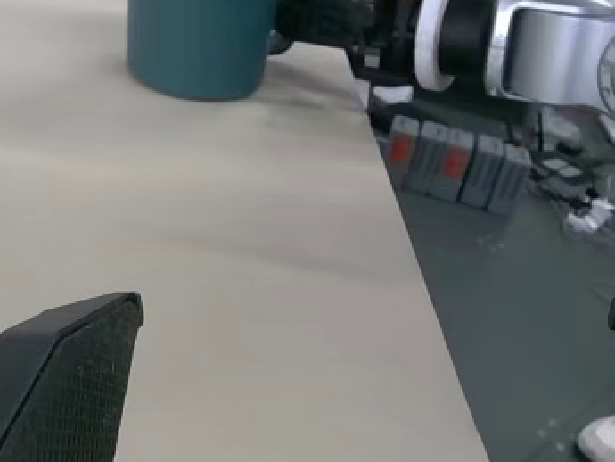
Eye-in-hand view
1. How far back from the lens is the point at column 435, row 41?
39.8 centimeters
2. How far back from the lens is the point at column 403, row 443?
20.8 centimeters
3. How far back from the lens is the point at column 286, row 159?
35.3 centimeters
